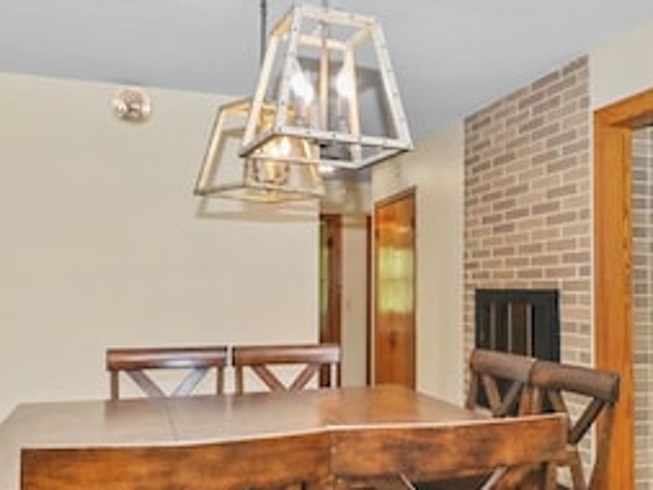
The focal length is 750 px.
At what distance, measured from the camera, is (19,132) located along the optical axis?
4167 mm

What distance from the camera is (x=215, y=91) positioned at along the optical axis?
14.3 ft

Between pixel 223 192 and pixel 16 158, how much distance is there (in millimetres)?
1811

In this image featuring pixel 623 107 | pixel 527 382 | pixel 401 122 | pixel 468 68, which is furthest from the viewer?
pixel 468 68

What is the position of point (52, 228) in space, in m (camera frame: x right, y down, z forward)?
(-1.39, -0.07, 4.17)

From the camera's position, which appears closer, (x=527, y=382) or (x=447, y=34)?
(x=527, y=382)

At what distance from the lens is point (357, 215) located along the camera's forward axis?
7.50 m

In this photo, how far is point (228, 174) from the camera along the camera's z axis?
14.2ft

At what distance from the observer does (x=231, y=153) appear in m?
4.36

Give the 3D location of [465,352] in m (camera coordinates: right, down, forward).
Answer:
(0.89, 0.68, 4.65)

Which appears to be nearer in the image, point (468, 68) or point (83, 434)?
point (83, 434)

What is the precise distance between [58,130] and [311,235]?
1.44m

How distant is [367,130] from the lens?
5168 mm

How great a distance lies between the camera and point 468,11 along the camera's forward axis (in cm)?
304

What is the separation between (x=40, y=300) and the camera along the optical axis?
413cm

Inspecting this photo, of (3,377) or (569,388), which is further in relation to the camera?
(3,377)

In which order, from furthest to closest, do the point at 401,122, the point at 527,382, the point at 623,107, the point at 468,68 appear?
the point at 468,68 → the point at 623,107 → the point at 527,382 → the point at 401,122

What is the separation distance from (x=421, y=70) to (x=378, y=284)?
2.91 m

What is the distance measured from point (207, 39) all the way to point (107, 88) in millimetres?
1016

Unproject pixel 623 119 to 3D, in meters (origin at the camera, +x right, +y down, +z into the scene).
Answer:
(1.31, -0.55, 3.19)

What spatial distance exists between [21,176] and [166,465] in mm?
3259

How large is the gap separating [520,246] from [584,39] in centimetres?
117

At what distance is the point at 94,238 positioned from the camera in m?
4.22
